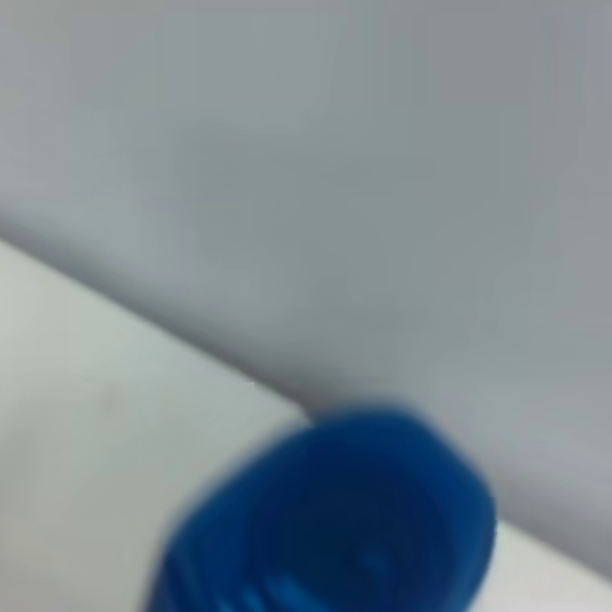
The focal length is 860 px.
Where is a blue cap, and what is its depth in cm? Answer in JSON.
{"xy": [361, 515], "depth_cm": 27.8}
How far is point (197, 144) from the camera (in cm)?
25.4
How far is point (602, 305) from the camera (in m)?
0.225
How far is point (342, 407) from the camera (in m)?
0.308
